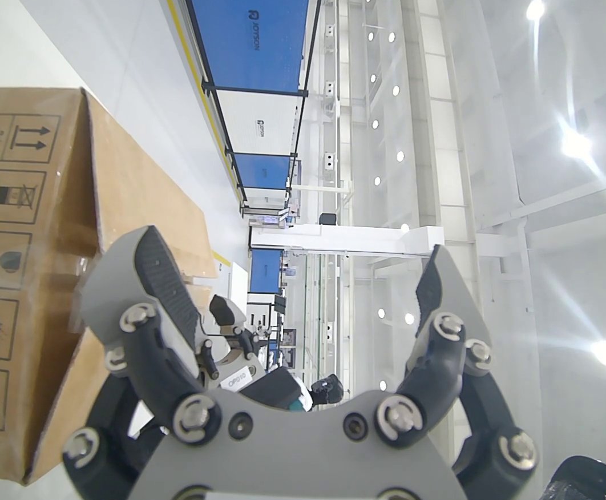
1. Tell me how far into the scene point x=273, y=390 sits, measured from the camera.
Its depth is about 0.24 m.
2. What's the z-distance of point x=579, y=184 from the camera?
Maybe 3.06 m.
3. how far away is point x=116, y=28 from the camera in this shot
I'd estimate 1.30 m.
4. point x=378, y=111 vs point x=573, y=395, which is further away
My answer is point x=378, y=111.
5. please estimate depth for point x=289, y=324
I'd say 7.18 m.
6. What depth would a depth sensor at the camera report for point x=511, y=153?
Roughly 3.92 m.
